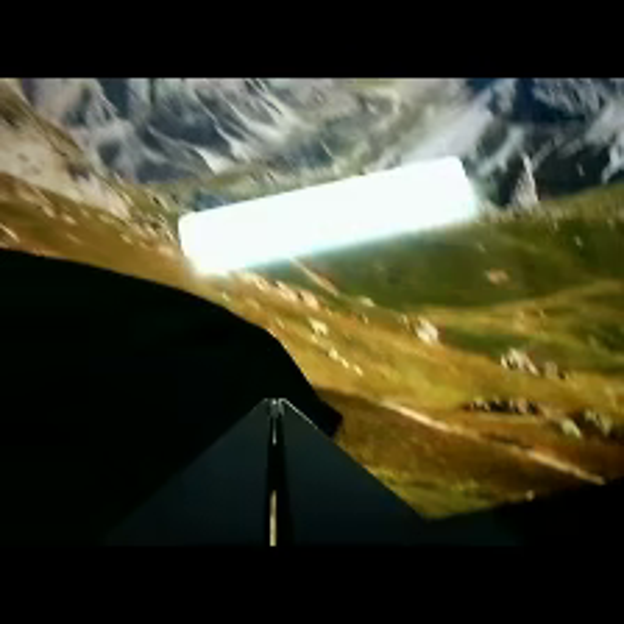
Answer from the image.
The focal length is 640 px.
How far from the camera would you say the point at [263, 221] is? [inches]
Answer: 17.0
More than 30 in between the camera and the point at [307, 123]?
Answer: no
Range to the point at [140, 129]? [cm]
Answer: 46.4
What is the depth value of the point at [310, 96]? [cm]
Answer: 45.5
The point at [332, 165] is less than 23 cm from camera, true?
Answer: no
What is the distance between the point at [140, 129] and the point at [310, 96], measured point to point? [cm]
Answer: 12.5
